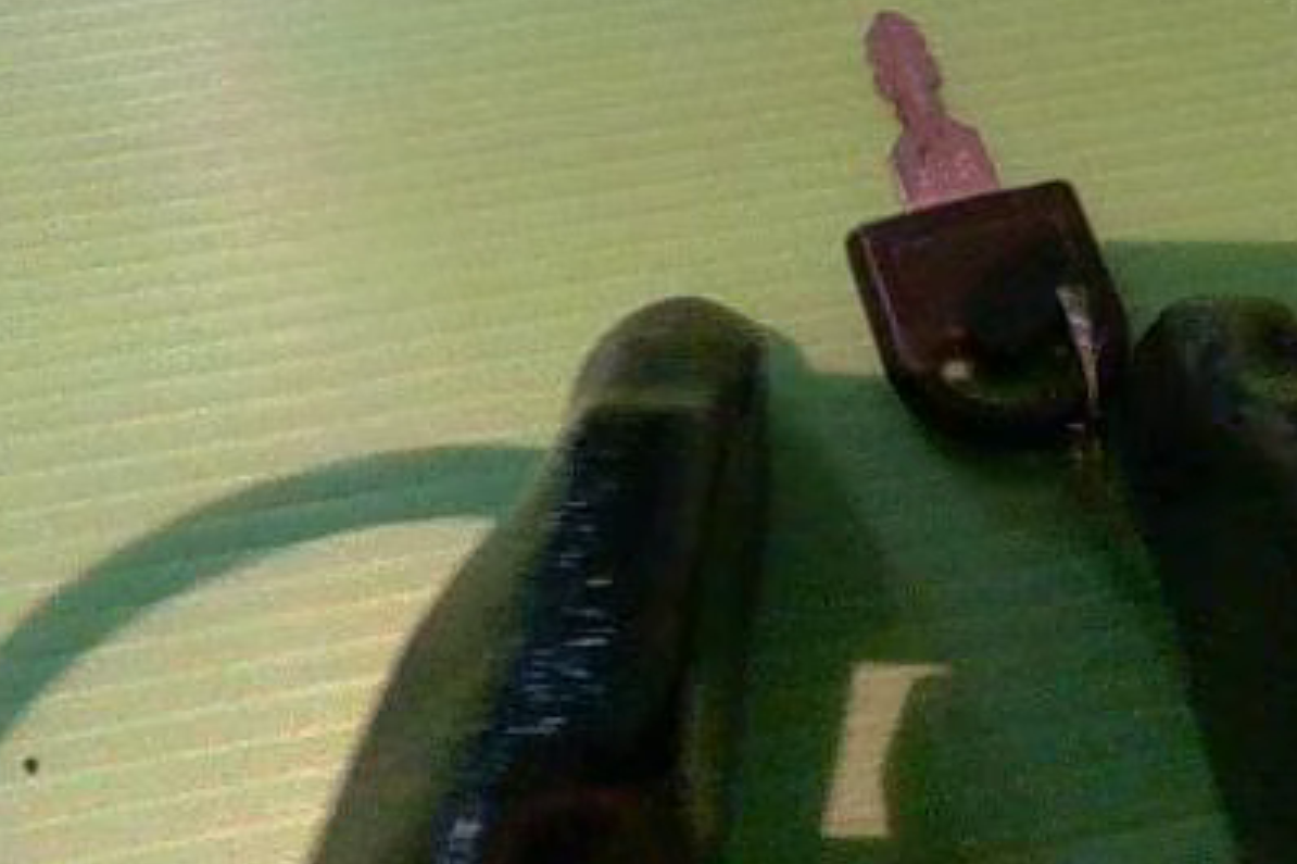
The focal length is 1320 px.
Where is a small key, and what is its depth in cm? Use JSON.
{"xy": [976, 298], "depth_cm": 10.9}
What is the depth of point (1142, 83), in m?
0.12
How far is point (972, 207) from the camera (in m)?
0.11
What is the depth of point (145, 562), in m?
0.10
